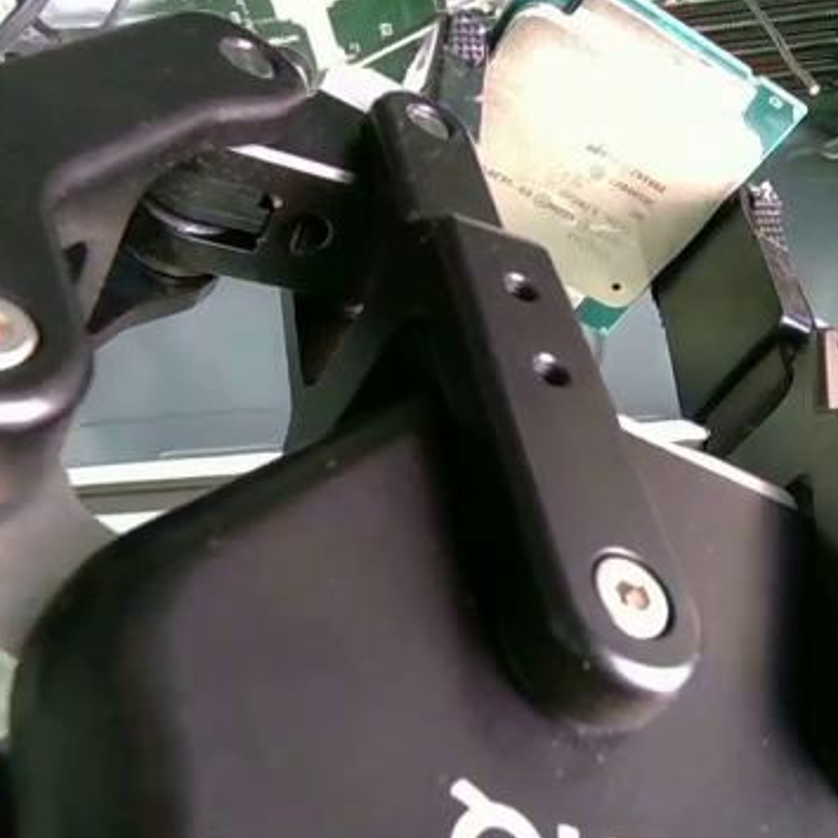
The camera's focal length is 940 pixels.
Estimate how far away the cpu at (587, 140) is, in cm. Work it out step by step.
True size ≈ 4.3 cm
Edge pixels: (485, 71), (703, 220)
Size in the image = sqrt((703 - 485)^2 + (220 - 71)^2) = 264 px
Depth = focal length * true size / size in the image = 940 * 4.3 / 264 = 15.3 cm
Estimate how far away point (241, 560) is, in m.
0.064
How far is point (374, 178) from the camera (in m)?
0.112
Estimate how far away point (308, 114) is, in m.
0.115
